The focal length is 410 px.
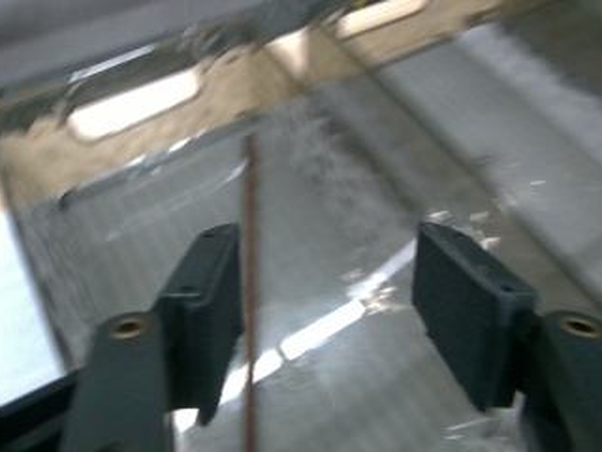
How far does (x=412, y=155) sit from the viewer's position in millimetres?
226

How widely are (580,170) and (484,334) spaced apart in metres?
0.272

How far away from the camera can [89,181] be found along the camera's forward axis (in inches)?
10.83

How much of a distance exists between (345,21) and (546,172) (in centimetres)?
17.8

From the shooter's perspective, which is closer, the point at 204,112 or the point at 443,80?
the point at 204,112

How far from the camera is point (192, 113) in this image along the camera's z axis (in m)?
0.287

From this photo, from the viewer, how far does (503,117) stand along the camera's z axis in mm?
309

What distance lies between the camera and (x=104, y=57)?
1.449 meters

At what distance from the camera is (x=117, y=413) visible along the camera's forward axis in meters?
0.049

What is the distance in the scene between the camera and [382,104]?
0.757 ft

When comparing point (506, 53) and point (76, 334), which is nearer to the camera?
point (76, 334)

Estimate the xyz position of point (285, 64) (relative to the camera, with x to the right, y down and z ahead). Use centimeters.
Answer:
(-0.9, -9.0, 22.9)

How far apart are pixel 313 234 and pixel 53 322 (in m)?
0.148

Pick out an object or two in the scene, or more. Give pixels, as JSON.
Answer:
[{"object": "stick", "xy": [249, 283]}]

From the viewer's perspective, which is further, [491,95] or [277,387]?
[491,95]

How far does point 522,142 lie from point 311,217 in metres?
0.167

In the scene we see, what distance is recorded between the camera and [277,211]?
26.4 cm

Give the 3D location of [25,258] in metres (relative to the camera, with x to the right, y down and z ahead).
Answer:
(-0.109, 0.013, 0.159)
